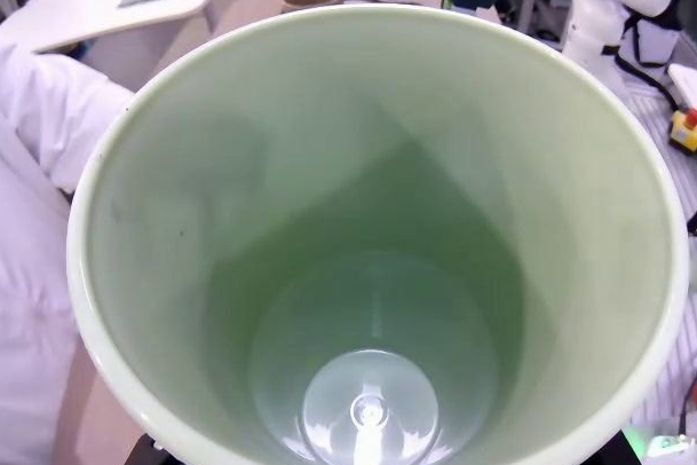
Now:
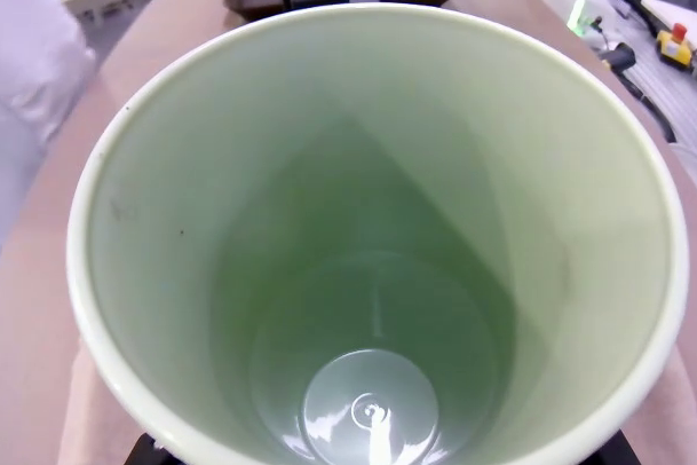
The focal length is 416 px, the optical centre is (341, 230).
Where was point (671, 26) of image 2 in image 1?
[688, 107]
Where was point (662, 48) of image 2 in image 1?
[672, 131]
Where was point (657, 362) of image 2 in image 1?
on the gripper
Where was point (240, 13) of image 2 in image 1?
hidden
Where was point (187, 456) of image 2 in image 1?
on the gripper
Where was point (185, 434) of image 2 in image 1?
on the gripper
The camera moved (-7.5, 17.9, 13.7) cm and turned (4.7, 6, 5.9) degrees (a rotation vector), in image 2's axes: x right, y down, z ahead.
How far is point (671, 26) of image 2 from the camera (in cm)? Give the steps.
Match in image 1: (688, 107)
Lens distortion: too large to triangulate
Depth ≈ 70.8 cm
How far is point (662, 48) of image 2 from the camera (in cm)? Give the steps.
Match in image 1: (672, 131)
Lens distortion: too large to triangulate
Depth ≈ 68.7 cm
